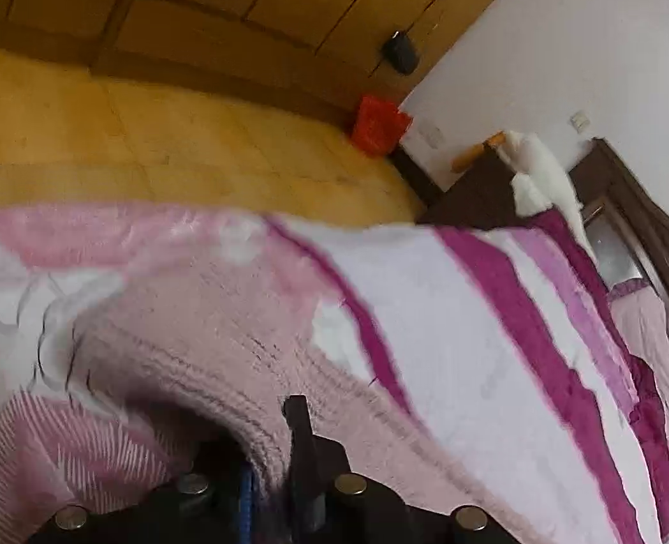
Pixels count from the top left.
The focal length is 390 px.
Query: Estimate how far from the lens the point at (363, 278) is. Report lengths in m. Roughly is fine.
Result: 0.2
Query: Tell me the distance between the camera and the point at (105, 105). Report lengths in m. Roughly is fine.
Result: 1.0
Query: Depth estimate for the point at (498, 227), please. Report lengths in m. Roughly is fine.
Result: 1.5
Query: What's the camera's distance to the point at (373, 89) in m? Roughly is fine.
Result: 1.9
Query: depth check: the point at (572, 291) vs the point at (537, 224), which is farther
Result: point at (537, 224)
